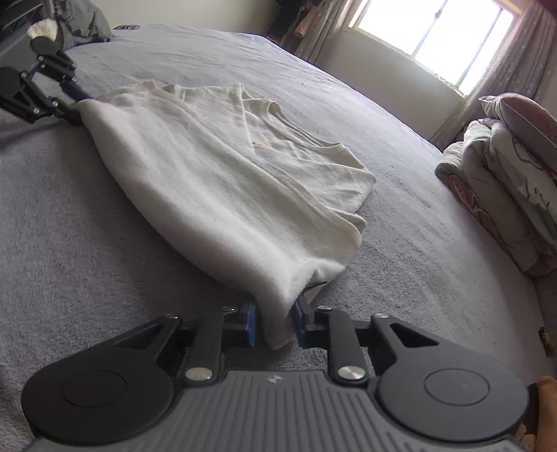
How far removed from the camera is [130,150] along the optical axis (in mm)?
180

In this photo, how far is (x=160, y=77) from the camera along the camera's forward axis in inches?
14.47

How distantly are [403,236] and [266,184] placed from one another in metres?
0.202

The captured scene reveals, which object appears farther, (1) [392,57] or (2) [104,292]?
(1) [392,57]

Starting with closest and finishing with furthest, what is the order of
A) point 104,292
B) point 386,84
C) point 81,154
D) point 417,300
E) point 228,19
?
point 104,292 → point 81,154 → point 417,300 → point 228,19 → point 386,84

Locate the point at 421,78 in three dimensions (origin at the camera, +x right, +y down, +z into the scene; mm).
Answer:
(1330, -1429, 1738)

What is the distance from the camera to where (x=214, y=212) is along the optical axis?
0.157 meters

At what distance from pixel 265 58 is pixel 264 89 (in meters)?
0.549

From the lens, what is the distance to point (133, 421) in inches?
1.42

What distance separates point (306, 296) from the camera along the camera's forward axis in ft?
0.513

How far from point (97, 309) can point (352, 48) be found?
275.0 cm

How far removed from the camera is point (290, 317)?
0.124 metres

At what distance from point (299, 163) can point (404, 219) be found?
178mm

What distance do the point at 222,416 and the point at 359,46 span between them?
2.761 m

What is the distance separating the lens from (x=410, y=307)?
8.74 inches

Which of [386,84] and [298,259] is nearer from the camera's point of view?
[298,259]

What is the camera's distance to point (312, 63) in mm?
2118

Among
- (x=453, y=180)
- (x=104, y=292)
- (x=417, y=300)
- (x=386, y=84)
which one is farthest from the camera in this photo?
(x=386, y=84)

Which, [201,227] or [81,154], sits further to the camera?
[81,154]

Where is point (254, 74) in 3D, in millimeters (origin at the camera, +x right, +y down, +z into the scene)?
(-54, -437, 602)

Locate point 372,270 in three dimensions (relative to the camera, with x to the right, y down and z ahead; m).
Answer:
(0.096, 0.034, 0.240)

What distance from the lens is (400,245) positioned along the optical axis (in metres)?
0.290

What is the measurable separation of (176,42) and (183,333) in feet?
3.137
